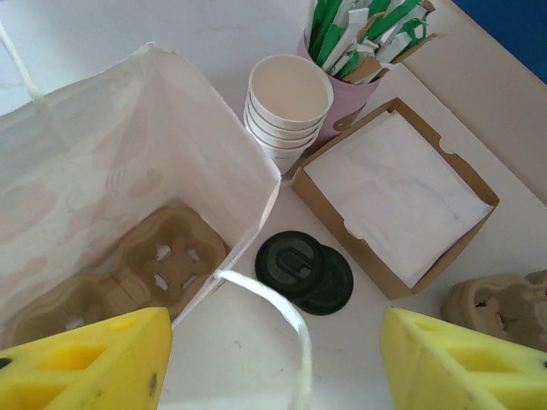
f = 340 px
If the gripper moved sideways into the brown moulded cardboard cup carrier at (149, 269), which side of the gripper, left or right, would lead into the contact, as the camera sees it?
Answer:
Left
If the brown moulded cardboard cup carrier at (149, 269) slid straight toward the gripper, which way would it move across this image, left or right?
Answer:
Right
